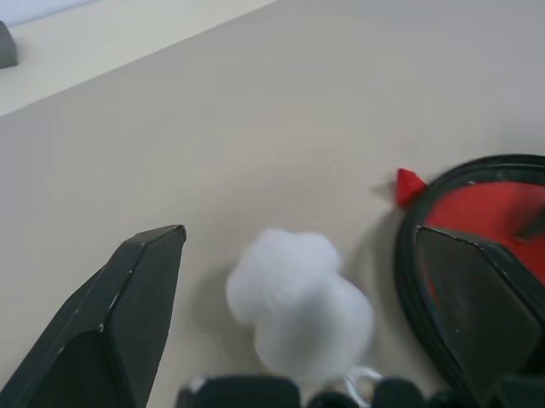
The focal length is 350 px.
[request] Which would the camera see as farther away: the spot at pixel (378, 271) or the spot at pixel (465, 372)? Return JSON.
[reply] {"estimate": "spot at pixel (378, 271)"}
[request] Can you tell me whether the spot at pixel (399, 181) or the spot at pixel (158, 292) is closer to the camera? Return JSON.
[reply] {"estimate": "spot at pixel (158, 292)"}
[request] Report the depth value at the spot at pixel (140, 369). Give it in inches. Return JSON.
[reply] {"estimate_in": 2.7}
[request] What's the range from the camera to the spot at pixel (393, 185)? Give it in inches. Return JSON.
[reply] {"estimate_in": 8.7}
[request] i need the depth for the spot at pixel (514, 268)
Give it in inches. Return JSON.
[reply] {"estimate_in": 2.8}
